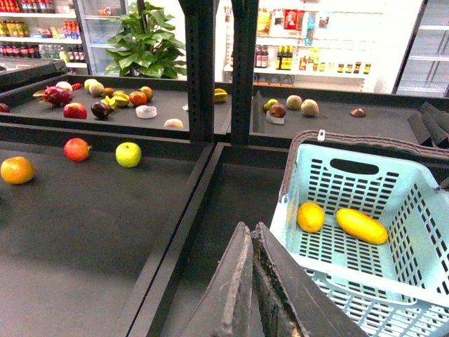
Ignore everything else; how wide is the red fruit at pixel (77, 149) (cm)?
approx. 8.3 cm
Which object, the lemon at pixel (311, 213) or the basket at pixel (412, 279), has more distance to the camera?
the lemon
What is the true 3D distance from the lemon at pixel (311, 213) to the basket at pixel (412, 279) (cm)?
approx. 22.7 cm
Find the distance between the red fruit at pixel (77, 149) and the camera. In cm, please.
approx. 94.4 cm
